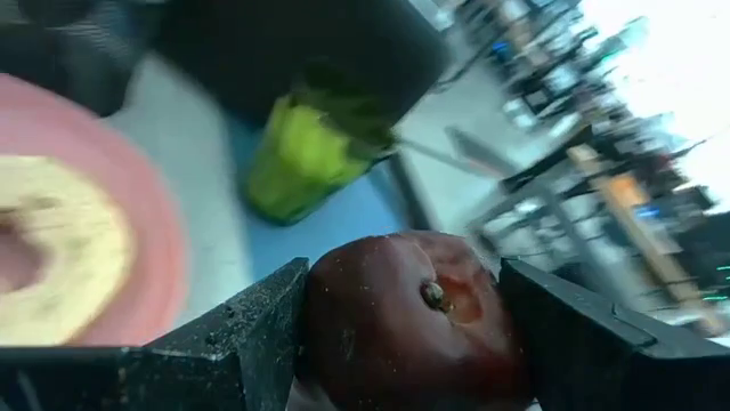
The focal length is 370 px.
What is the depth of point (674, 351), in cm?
5.4
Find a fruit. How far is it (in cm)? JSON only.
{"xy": [412, 346], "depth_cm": 8.0}
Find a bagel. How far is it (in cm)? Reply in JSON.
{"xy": [59, 211], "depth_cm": 18.0}
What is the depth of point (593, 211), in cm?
181.5
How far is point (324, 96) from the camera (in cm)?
28.4
